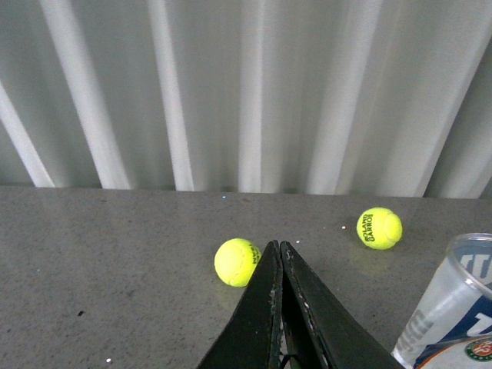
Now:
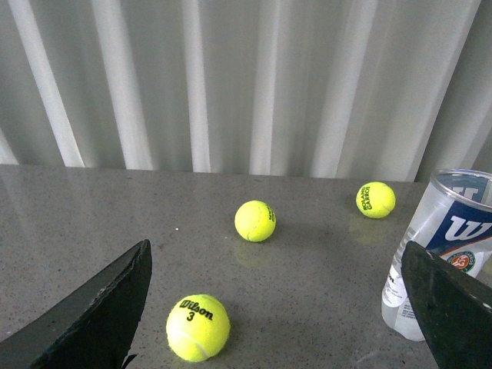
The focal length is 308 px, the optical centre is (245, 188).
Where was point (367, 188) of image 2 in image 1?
[370, 216]
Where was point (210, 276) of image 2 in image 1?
[183, 335]
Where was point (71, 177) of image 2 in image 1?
[39, 200]
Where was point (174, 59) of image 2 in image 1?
[145, 67]
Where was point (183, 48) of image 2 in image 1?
[153, 55]
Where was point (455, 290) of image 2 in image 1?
on the gripper
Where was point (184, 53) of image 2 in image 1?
[155, 60]
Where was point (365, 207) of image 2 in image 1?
[367, 239]
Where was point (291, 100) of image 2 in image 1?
[283, 111]
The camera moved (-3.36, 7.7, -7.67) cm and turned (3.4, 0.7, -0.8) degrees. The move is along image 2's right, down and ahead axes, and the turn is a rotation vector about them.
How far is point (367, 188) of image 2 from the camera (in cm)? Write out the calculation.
In image 1: (370, 216)
Lens distortion: small
With the camera's turn undone = (370, 216) rotated by (-3.4, -0.7, 0.8) degrees = (366, 236)
Shift in y = 236 - 188 = 48 px
Pixels from centre = 236 - 188 = 48 px
Depth = (focal length × move down - pixels from centre × move ahead) / shift = (308 × 7.7 - 48 × (-7.67)) / 48 = (2371.6 - (-368.16)) / 48 = 2739.76 / 48 = 57.1 cm
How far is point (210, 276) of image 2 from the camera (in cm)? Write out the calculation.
In image 1: (183, 335)
Lens distortion: small
With the camera's turn undone = (183, 335) rotated by (-3.4, -0.7, 0.8) degrees = (175, 358)
Shift in y = 358 - 276 = 82 px
Pixels from centre = 358 - 188 = 170 px
Depth = (focal length × move down - pixels from centre × move ahead) / shift = (308 × 7.7 - 170 × (-7.67)) / 82 = (2371.6 - (-1303.9)) / 82 = 3675.5 / 82 = 44.8 cm
